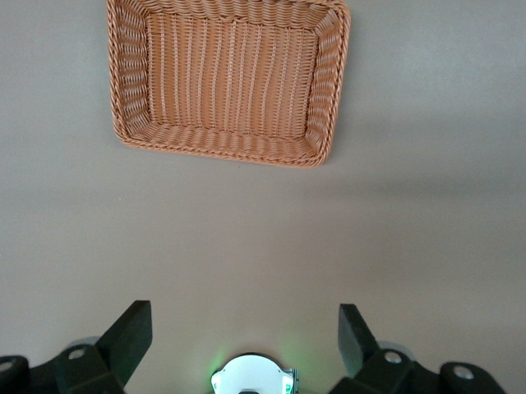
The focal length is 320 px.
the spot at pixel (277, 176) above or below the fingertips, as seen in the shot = above
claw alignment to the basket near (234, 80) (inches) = left by 1.6, up by 9.0
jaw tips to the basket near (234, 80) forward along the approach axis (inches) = 15.1
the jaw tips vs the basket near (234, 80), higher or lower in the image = lower
